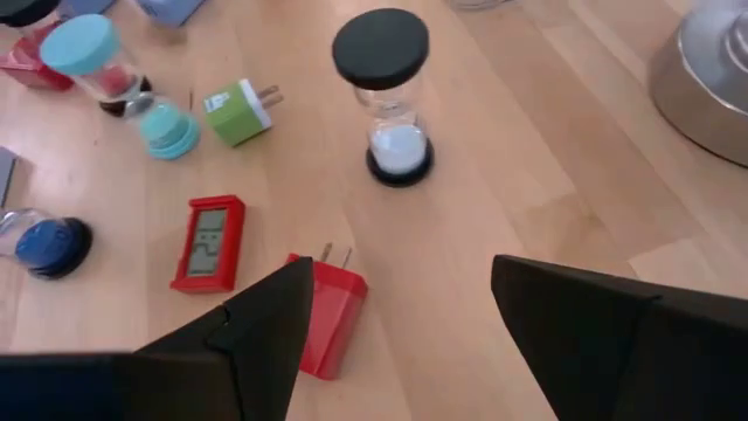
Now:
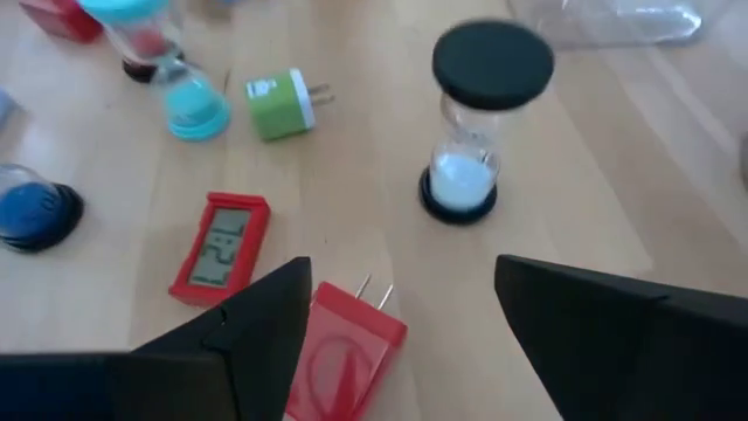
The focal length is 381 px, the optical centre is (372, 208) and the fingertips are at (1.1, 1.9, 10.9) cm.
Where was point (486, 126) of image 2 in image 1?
[402, 94]
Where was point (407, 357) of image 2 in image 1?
[373, 304]
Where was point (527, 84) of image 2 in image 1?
[413, 56]
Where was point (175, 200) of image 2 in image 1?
[165, 212]
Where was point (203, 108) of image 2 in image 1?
[173, 129]
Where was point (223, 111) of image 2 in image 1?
[192, 128]
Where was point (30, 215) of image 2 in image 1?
[49, 247]
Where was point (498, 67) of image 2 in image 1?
[386, 48]
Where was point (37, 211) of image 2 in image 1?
[54, 242]
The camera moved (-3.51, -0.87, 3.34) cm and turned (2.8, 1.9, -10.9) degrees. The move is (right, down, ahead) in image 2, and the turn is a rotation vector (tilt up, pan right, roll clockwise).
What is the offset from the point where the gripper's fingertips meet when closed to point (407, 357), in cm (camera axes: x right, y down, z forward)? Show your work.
Same point in image 1: (373, 304)
Lens distortion: small
Corrected for the turn = (373, 304) rotated by (-2.8, -1.9, 10.9) degrees = (340, 321)
Shift in x = 340 - 407 = -67 px
Pixels from centre = 340 - 372 = -32 px
Depth = (focal length * move right - pixels from centre * move ahead) / shift = (381 * (-3.51) - (-32) * 3.34) / (-67) = (-1337.31 - (-106.88)) / (-67) = -1230.43 / (-67) = 18.4 cm
Right of the camera = (x - centre x) * depth / focal length = (407 - 372) * 18.4 / 381 = 1.7 cm
Down from the camera = (y - centre y) * depth / focal length = (357 - 208) * 18.4 / 381 = 7.2 cm
Offset = (right, down, depth) - fingertips = (1.7, 7.2, 18.4) - (1.1, 1.9, 10.9) = (0.6, 5.3, 7.5) cm
Is that point where the fingertips would close? no
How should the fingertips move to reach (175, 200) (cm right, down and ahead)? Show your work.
Same point in image 1: (165, 212)
Lens distortion: small
Corrected for the turn = (165, 212) rotated by (-2.8, -1.9, 10.9) degrees = (150, 190)
Shift in x = 150 - 175 = -25 px
Pixels from centre = 150 - 372 = -222 px
Depth = (focal length * move right - pixels from centre * move ahead) / shift = (381 * (-3.51) - (-222) * 3.34) / (-25) = (-1337.31 - (-741.48)) / (-25) = -595.83 / (-25) = 23.8 cm
Right of the camera = (x - centre x) * depth / focal length = (175 - 372) * 23.8 / 381 = -12.3 cm
Down from the camera = (y - centre y) * depth / focal length = (200 - 208) * 23.8 / 381 = -0.5 cm
Offset = (right, down, depth) - fingertips = (-12.3, -0.5, 23.8) - (1.1, 1.9, 10.9) = (-13.4, -2.4, 12.9) cm
Is that point where the fingertips would close? no
